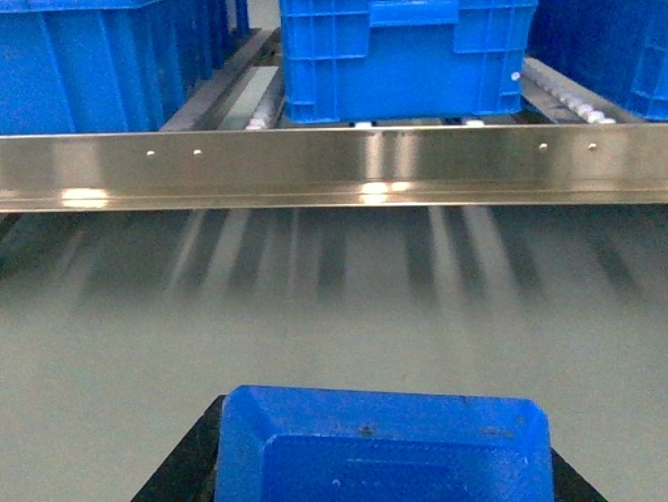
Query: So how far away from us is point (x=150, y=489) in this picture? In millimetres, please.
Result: I'd estimate 68 millimetres.
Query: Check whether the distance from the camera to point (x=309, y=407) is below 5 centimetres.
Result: No
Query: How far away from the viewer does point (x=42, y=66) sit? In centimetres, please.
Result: Its depth is about 61.5 centimetres.
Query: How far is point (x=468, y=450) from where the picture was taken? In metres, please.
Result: 0.064 metres, roughly.
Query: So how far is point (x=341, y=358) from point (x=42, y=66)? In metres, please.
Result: Somewhere around 0.572 metres.
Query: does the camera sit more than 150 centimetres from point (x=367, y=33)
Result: No
